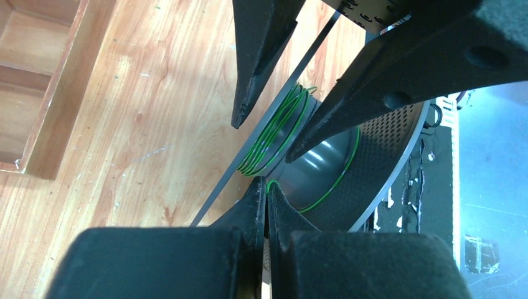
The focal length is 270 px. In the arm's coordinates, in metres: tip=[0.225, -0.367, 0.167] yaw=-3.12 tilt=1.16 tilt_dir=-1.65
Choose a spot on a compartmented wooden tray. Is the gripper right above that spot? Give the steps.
Compartmented wooden tray: pixel (51, 29)
Going straight down, the gripper lands at: (238, 206)
Error right in the image ≈ -0.212 m
Error up in the image ≈ 0.178 m
Image right, in the arm's axes = (cos(yaw), sin(yaw)) = (cos(-3.12), sin(-3.12)) = (-1.000, -0.022)
Image up, in the arm's axes = (-sin(yaw), cos(yaw)) = (0.022, -1.000)
Move = error right · image right + error up · image up = -0.212 · (-1.000, -0.022) + 0.178 · (0.022, -1.000) = (0.216, -0.173) m
New position = tip + move = (0.225, -0.367) + (0.216, -0.173) = (0.441, -0.540) m
Length of the move = √(0.216² + (-0.173)²) = 0.277 m
Lined up (within 0.02 m)? 0.277 ≥ 0.02, so no
